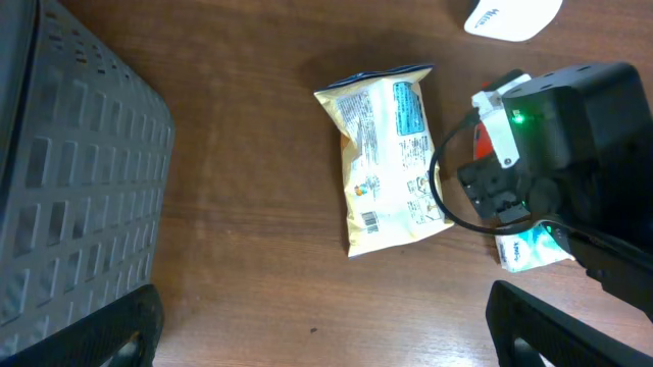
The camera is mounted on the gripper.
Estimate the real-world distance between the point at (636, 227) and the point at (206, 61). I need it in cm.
Roughly 43 centimetres.
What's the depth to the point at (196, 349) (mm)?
Roughly 411 millimetres.
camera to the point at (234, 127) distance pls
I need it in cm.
Approximately 41 centimetres.
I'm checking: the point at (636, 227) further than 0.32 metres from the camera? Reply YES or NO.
NO.
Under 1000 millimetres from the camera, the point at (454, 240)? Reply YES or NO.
YES.
